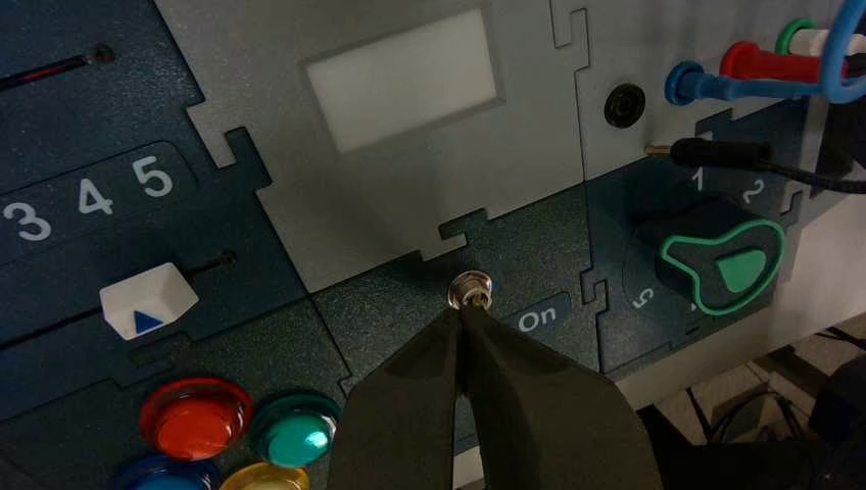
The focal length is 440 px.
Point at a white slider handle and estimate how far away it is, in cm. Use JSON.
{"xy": [148, 302], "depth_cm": 10.9}
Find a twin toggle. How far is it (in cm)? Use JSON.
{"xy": [471, 292], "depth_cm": 15.1}
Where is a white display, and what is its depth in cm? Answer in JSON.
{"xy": [402, 77], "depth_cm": 11.8}
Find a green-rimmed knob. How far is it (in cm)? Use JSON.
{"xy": [725, 267], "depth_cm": 16.3}
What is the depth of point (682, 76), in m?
0.143
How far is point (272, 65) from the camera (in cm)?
10.8
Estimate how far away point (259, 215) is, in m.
0.123
